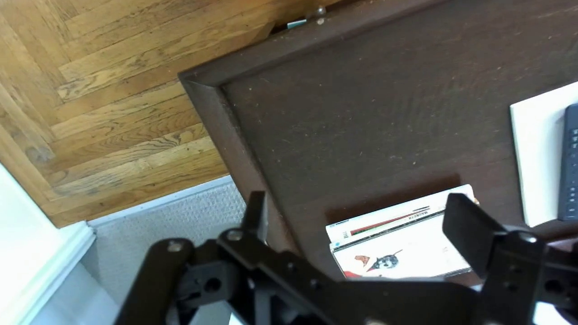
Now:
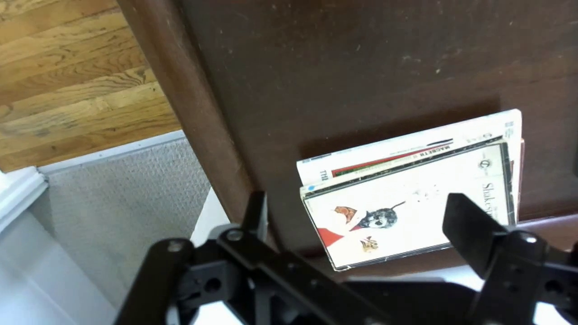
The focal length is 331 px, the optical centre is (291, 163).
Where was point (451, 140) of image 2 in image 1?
[428, 207]
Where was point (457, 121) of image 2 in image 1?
[430, 193]
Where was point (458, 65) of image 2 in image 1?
[427, 159]
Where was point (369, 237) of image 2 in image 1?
[380, 275]
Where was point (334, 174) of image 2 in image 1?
[352, 233]
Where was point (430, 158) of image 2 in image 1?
[415, 220]
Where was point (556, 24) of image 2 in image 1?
[485, 132]
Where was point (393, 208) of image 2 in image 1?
[394, 254]
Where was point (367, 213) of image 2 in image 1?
[377, 258]
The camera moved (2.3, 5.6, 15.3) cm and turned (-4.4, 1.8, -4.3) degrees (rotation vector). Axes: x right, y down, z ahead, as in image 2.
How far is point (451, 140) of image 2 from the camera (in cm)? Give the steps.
Match in image 1: (428, 207)
Lens distortion: small
Without the rotation = (428, 207) rotated by (4.4, -1.8, 4.3) degrees = (412, 191)
Disparity in y = 191 - 140 = 51 px
Pixels from centre = 191 - 163 = 28 px
Depth = (focal length * move down - pixels from centre * move ahead) / disparity = (331 * 5.6 - 28 * 15.3) / 51 = (1853.6 - 428.4) / 51 = 1425.2 / 51 = 27.9 cm
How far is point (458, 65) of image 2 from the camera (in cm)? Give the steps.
Match in image 1: (427, 159)
Lens distortion: small
Without the rotation = (427, 159) rotated by (4.4, -1.8, 4.3) degrees = (416, 143)
Disparity in y = 143 - 65 = 78 px
Pixels from centre = 143 - 163 = -20 px
Depth = (focal length * move down - pixels from centre * move ahead) / disparity = (331 * 5.6 - (-20) * 15.3) / 78 = (1853.6 - (-306)) / 78 = 2159.6 / 78 = 27.7 cm
